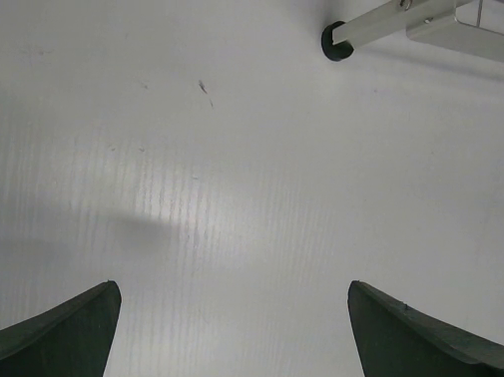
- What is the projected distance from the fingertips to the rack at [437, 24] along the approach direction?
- 0.141 m
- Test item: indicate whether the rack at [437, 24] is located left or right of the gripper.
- Right
